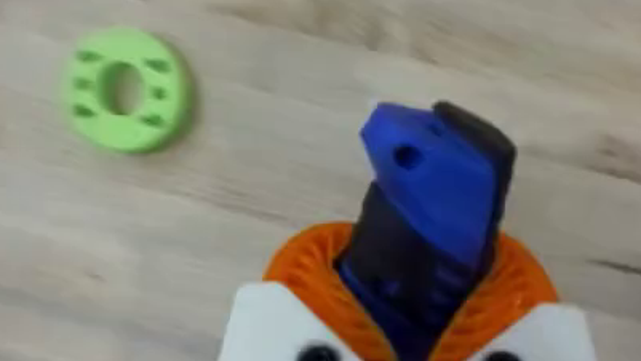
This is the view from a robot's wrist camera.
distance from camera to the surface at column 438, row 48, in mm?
423 millimeters
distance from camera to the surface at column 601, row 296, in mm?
382 millimeters
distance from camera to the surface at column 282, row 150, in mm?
443 millimeters
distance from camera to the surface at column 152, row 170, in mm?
465 millimeters
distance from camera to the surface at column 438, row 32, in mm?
424 millimeters
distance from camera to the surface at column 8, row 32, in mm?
499 millimeters
